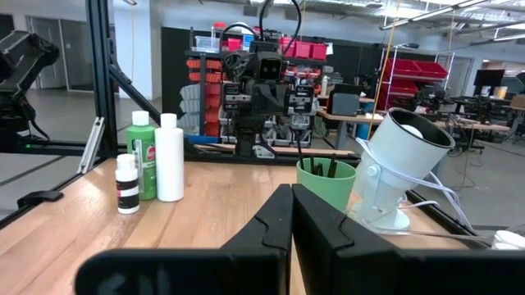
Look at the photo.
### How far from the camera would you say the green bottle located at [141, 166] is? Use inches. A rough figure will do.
The green bottle located at [141, 166] sits about 19 in away.

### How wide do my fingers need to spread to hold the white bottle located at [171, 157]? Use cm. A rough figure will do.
The white bottle located at [171, 157]: about 5 cm.

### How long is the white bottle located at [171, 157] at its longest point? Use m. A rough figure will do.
0.16 m, roughly.

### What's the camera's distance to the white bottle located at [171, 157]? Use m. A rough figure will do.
The depth is 0.48 m.

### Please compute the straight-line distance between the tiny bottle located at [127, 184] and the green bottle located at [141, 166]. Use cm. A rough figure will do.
Roughly 5 cm in a straight line.

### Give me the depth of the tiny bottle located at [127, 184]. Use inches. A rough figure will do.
Estimated at 17 in.

